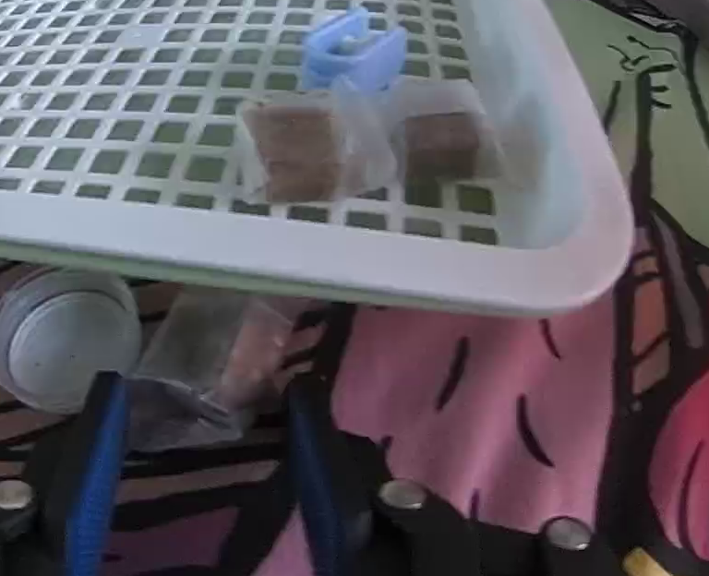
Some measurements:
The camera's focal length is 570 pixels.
* **greater camera distance (the point at (354,524), the point at (567,56)):** point at (567,56)
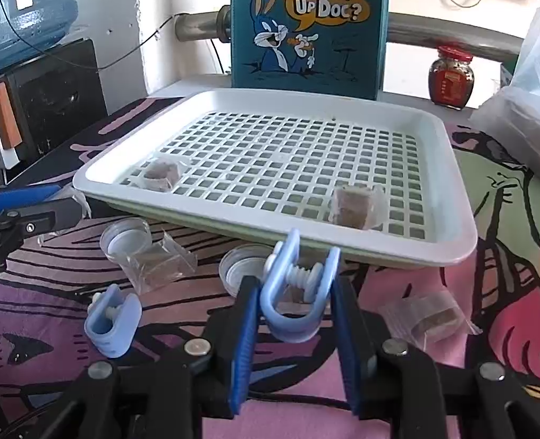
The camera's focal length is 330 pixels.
* **greater camera distance (the point at (277,380), the point at (237,315)):** point at (277,380)
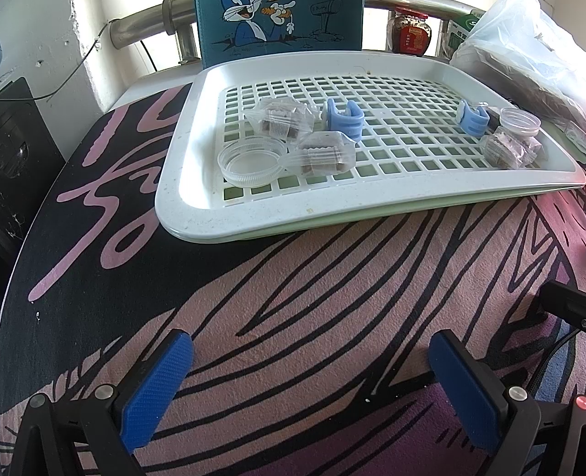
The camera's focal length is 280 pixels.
* **greater camera distance (the point at (478,377), the point at (95,279)):** point at (95,279)
